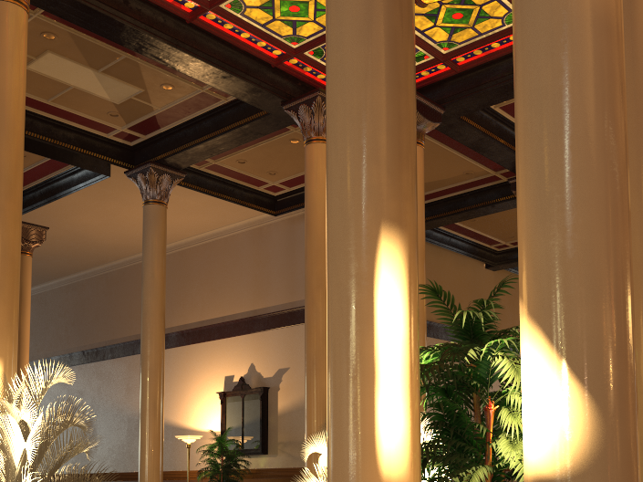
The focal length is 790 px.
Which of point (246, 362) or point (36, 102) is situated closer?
point (36, 102)

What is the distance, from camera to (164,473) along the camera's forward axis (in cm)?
1686

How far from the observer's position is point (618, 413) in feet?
7.21

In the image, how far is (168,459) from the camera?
16.9m

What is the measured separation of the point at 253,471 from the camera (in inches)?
590

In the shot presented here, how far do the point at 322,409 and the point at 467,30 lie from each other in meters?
4.63

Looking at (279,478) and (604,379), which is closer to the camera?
(604,379)

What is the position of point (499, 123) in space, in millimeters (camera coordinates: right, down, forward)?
(2513, -1648, 11675)

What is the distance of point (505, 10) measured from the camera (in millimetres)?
9104

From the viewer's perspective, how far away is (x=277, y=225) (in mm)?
15936

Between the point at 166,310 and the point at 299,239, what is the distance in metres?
4.17

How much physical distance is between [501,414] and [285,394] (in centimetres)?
1174

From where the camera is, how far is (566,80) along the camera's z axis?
248 centimetres

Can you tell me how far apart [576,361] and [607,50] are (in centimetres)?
96

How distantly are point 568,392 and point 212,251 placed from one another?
15.3 m

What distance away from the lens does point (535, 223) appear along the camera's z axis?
2.43 m

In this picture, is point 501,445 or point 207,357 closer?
point 501,445

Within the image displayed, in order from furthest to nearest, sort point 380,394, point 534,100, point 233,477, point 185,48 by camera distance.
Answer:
point 233,477 → point 185,48 → point 380,394 → point 534,100

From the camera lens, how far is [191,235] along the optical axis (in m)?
17.6

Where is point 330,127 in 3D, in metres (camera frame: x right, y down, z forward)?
(0.03, -0.42, 3.15)

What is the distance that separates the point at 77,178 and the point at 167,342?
16.8ft

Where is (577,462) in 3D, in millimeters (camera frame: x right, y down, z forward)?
(741, 623, 2158)

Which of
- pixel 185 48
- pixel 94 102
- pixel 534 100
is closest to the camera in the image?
pixel 534 100
